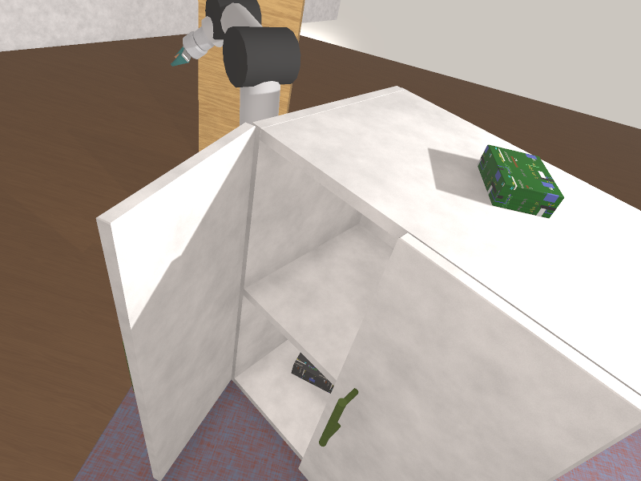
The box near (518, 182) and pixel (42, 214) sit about 83.1 inches from each other.
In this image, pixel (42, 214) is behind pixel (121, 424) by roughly 45.8 inches.
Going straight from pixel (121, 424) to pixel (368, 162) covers 25.7 inches.
